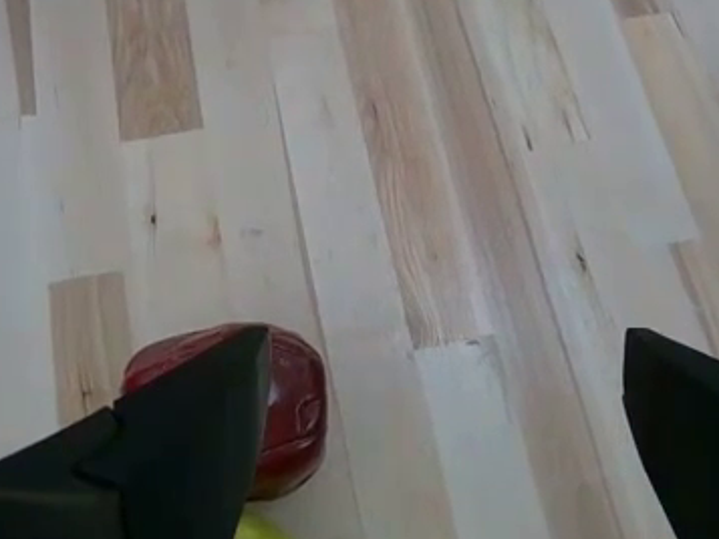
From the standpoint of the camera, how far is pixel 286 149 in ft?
1.208

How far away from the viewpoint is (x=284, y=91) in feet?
1.243

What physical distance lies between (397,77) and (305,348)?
186 mm

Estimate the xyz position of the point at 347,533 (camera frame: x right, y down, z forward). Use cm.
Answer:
(-0.5, 12.5, 31.5)

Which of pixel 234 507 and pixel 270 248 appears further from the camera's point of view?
pixel 270 248

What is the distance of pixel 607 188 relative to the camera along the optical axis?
369 mm

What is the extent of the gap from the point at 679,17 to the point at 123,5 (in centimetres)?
34.8

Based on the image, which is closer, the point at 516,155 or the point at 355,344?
the point at 355,344

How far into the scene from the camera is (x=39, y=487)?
2.31 inches

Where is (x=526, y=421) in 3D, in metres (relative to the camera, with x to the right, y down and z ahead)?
(0.085, 0.077, 0.332)

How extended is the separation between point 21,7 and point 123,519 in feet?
1.353

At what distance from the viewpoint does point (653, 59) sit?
1.296 feet

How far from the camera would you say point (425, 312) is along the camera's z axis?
34.6cm

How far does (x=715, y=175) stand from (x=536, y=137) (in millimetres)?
109

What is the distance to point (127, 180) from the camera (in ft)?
1.182

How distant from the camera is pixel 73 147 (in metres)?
0.365

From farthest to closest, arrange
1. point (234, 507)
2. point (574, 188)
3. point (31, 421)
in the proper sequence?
point (574, 188)
point (31, 421)
point (234, 507)

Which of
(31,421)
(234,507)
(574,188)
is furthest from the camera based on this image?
(574,188)

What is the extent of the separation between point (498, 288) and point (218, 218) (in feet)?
0.511

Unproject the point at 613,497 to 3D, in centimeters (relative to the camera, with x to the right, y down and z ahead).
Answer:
(12.6, 11.3, 32.3)

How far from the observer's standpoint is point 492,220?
0.361 m

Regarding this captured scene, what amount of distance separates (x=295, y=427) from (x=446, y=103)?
0.697ft
